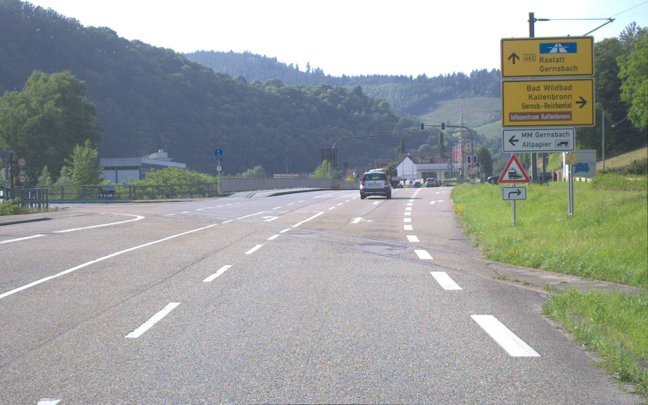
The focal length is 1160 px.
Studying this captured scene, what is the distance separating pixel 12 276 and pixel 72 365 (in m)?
7.14

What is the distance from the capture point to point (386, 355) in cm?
942

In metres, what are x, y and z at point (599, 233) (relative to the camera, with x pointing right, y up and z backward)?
(5.31, -0.66, -22.11)

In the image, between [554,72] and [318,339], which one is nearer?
[318,339]

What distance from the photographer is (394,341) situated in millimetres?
10187

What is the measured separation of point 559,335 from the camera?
10.6 m

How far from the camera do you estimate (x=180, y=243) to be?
22.7m

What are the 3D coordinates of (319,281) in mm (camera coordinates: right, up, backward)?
(-28, -1113, -15495)

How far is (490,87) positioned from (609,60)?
118 inches

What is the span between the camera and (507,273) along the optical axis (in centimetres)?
1715

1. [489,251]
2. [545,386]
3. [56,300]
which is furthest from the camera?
[489,251]

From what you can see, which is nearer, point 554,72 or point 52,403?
point 52,403

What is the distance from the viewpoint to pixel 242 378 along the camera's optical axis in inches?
328

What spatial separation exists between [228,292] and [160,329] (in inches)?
129

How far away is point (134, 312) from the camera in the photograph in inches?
468

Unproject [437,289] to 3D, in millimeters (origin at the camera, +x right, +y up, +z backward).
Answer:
(1488, -1154, -14830)

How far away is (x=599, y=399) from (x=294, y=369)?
2272 millimetres

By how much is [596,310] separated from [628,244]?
8.92 meters

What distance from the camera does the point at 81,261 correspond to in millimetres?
18205

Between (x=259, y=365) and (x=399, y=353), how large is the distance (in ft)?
4.10

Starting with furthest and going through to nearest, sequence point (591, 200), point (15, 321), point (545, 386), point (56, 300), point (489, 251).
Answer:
point (591, 200), point (489, 251), point (56, 300), point (15, 321), point (545, 386)

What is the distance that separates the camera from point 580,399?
778 cm

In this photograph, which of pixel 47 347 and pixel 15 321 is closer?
pixel 47 347
